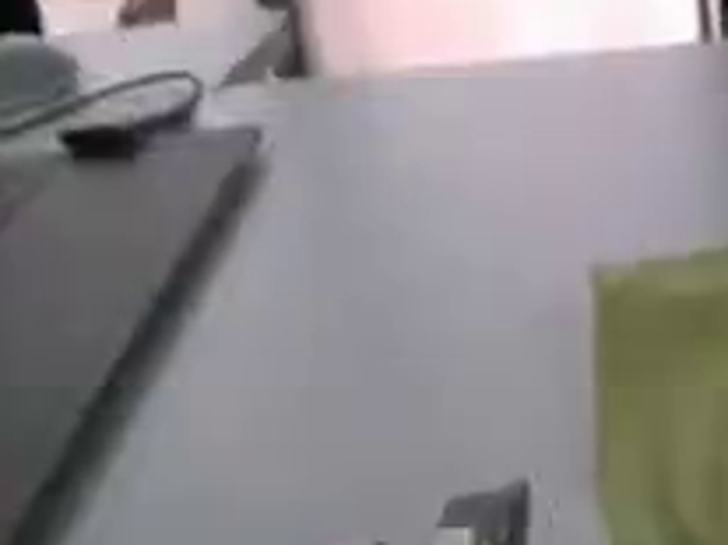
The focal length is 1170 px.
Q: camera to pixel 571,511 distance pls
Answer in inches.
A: 12.7 in
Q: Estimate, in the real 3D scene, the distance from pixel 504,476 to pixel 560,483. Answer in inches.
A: 0.7 in
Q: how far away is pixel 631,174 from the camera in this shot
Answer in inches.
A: 20.7 in
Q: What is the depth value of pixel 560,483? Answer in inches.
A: 13.1 in
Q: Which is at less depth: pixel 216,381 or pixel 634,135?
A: Pixel 216,381
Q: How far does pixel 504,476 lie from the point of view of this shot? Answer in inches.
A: 13.5 in
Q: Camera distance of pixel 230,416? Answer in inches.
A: 16.0 in
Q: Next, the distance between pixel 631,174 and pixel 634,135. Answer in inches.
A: 1.9 in
